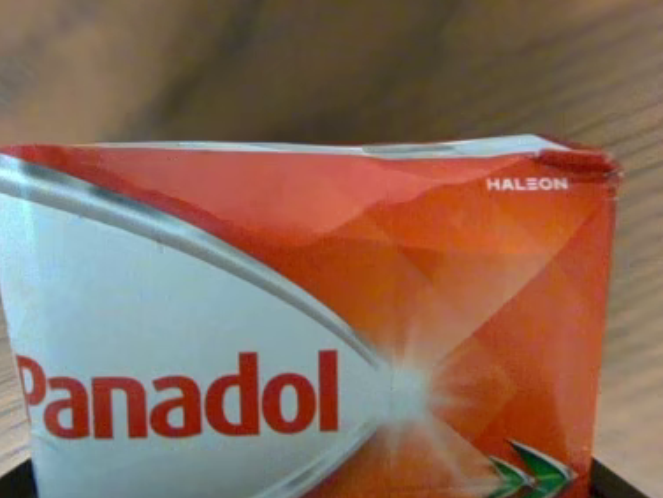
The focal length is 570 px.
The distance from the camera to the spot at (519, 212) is 62 mm.
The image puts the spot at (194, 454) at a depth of 59 mm.
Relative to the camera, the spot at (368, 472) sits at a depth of 62 mm.
